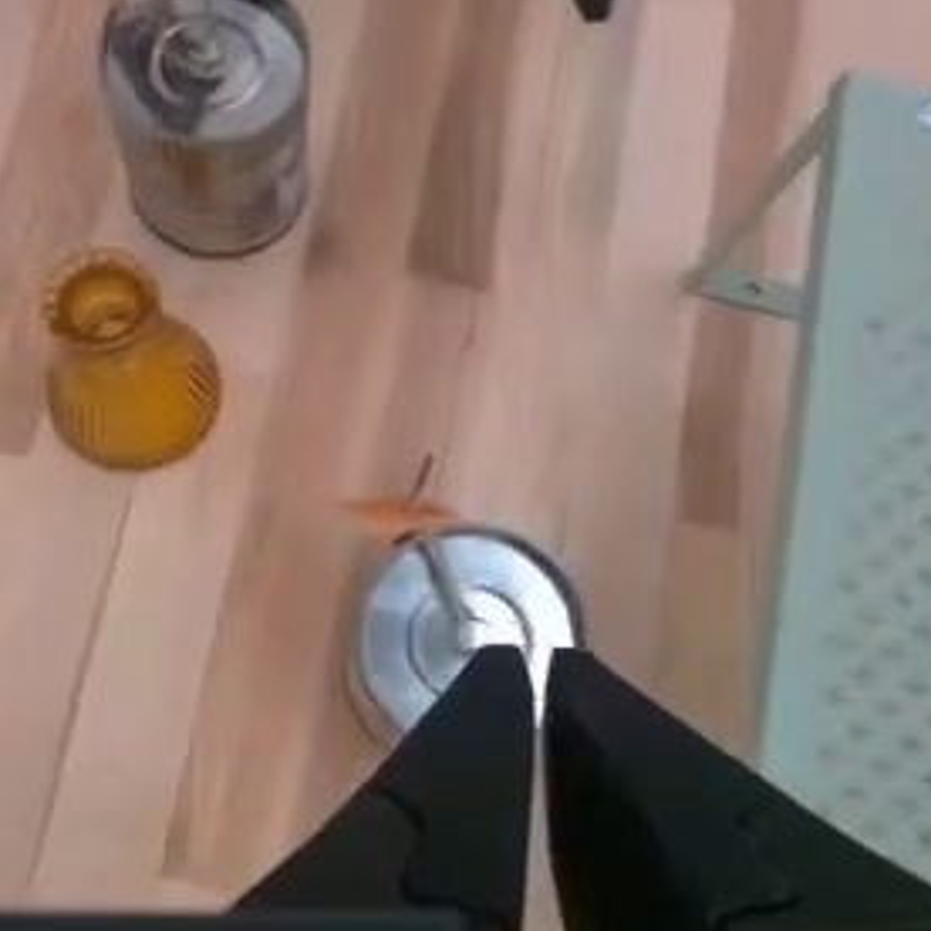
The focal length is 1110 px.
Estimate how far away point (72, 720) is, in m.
0.41
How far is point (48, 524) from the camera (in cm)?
43.1
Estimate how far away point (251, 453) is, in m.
0.45
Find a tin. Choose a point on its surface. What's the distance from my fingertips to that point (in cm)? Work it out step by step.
Where the fingertips would meet: at (543, 696), depth ~ 10.9 cm
Tin: at (204, 32), depth ~ 38.9 cm
Ahead = object depth - fingertip depth = 38.9 - 10.9 = 28.0 cm
Right of the fingertips ~ -9.3 cm
Down from the fingertips ~ -18.7 cm
Straight-line distance = sqrt(ahead**2 + right**2 + down**2) = sqrt(28.0**2 + (-9.3)**2 + (-18.7)**2) = 34.9 cm
